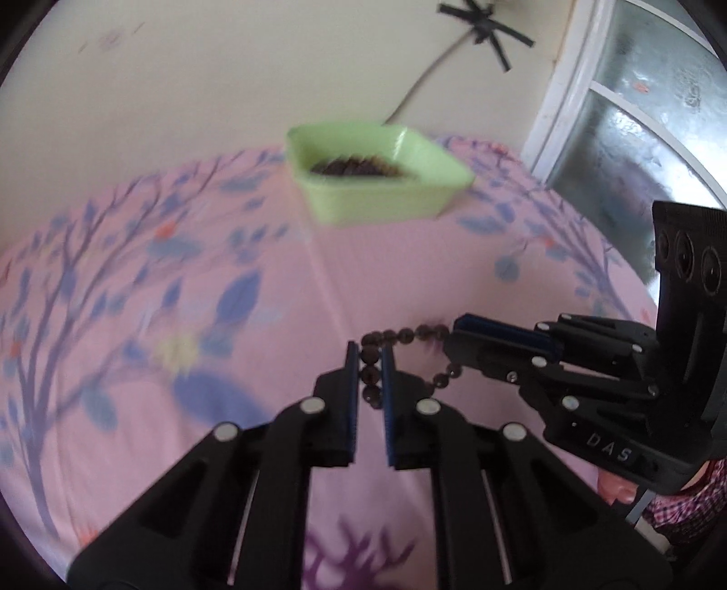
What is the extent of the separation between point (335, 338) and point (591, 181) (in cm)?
62.8

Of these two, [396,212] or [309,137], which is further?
[309,137]

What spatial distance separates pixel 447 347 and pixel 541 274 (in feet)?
0.618

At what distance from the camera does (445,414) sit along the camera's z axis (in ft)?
0.230

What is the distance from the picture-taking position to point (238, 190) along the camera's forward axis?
0.273 meters

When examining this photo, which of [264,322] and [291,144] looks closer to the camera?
[264,322]

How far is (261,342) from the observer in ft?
0.547

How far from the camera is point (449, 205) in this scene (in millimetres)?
307

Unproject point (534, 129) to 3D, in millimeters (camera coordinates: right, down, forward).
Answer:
(381, -362, 481)

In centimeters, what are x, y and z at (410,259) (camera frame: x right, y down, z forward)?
(3.7, -2.4, 23.6)

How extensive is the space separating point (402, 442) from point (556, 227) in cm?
39.4

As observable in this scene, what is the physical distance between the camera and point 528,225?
314mm

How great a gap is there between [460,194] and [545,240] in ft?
0.414

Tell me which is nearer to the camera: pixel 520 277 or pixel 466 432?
pixel 466 432

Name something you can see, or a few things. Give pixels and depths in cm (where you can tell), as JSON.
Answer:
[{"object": "green tray", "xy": [373, 200], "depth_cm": 23.0}, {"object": "bead bracelet", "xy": [400, 336]}]

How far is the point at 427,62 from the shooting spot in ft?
1.002

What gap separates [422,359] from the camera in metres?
0.177

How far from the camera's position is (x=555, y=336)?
0.405 ft
